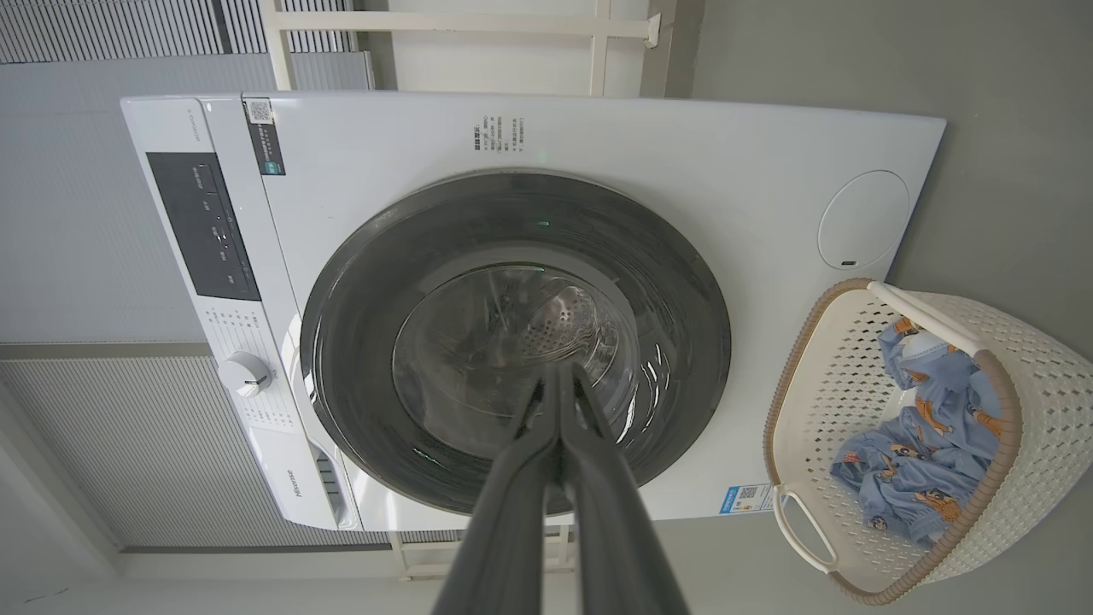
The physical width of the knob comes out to 49 mm.
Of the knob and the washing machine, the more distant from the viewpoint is the knob.
